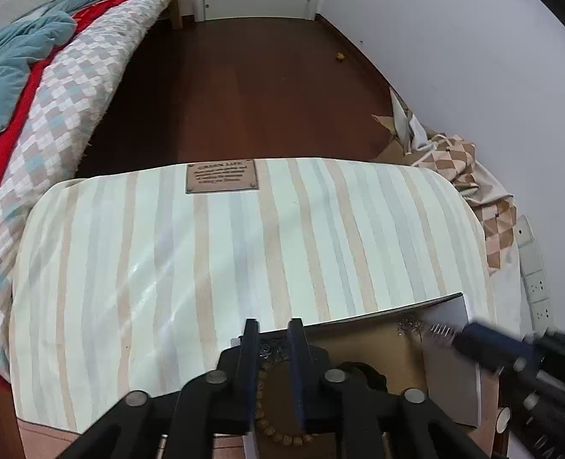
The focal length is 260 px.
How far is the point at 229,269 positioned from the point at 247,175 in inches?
4.14

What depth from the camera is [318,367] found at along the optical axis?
8.3cm

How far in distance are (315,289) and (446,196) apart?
0.22m

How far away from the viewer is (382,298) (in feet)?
0.76

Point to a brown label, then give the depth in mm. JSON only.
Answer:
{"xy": [222, 177], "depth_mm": 266}

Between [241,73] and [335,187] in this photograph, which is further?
[241,73]

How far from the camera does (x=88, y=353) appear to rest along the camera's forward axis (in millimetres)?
168

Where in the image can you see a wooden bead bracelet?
(267, 426)

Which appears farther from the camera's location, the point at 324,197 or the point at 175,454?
the point at 324,197

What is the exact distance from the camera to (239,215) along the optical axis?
0.817 feet

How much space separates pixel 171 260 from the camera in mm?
219

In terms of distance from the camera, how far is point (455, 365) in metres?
0.17

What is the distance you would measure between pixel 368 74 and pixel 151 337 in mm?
1575

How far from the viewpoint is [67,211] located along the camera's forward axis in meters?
0.23

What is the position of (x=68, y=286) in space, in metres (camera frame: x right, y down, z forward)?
(-0.214, 0.050, 0.192)

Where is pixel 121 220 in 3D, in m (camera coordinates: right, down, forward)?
(-0.164, -0.013, 0.230)

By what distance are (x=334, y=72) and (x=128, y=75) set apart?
112.1 centimetres

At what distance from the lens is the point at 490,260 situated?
1.737 feet

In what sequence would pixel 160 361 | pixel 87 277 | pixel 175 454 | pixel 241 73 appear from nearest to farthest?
pixel 175 454, pixel 160 361, pixel 87 277, pixel 241 73
